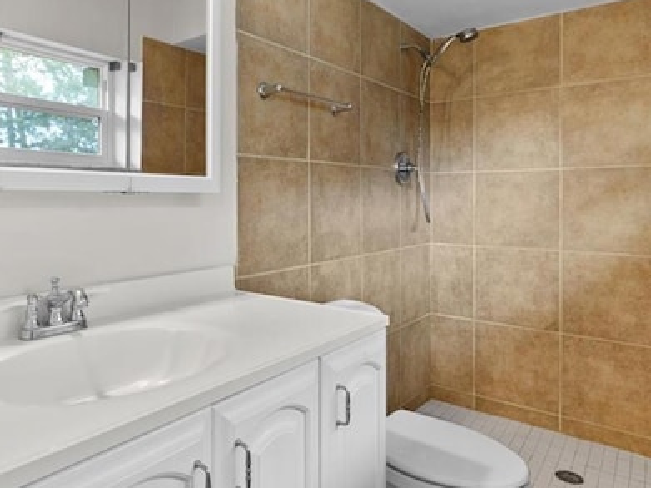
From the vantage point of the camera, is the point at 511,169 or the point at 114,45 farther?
the point at 511,169

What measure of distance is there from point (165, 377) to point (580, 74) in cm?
228

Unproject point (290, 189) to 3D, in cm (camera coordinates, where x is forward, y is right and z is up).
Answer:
(186, -13, 19)

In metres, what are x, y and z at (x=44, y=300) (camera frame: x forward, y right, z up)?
(1.06, -0.61, -0.12)

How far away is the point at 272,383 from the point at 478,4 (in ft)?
6.97

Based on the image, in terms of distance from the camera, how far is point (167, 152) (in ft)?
4.53

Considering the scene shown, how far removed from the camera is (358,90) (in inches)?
89.0

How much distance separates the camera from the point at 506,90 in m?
2.69

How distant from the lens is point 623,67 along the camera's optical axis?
8.07 ft

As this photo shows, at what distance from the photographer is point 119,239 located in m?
1.28

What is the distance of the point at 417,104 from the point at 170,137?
1.68 m

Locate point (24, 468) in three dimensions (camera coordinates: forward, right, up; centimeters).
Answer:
(56, -35, -26)

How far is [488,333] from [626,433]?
684 millimetres

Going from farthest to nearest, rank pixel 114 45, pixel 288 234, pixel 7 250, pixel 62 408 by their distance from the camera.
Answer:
pixel 288 234 > pixel 114 45 > pixel 7 250 > pixel 62 408

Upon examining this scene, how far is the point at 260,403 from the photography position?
37.7 inches

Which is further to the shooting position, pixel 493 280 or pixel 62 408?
pixel 493 280

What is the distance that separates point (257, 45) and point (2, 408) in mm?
1369

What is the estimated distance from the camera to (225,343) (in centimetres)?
111

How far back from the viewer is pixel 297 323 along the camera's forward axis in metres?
1.26

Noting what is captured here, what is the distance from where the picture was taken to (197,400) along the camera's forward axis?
809 mm

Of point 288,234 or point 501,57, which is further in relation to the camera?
point 501,57

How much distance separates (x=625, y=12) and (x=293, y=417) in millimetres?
2343

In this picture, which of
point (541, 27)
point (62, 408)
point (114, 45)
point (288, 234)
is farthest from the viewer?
point (541, 27)
